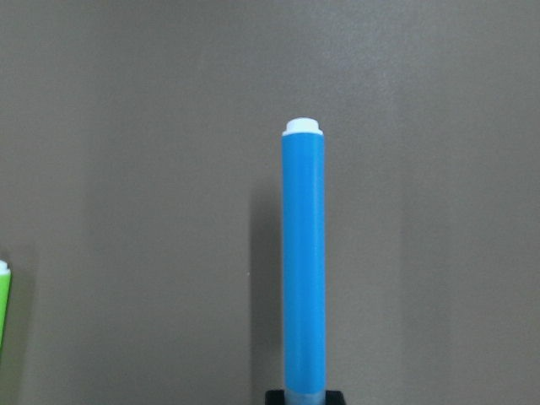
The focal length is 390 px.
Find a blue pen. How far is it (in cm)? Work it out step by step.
Location: (302, 139)
Edge pixels: (284, 261), (324, 261)
Size in the image = 324 - 284 = 40 px
True size ≈ 1.4 cm
Distance = focal length · true size / size in the image = 390 · 1.4 / 40 = 13.7 cm
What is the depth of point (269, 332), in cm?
19.2
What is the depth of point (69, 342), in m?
0.193
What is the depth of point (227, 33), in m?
0.194
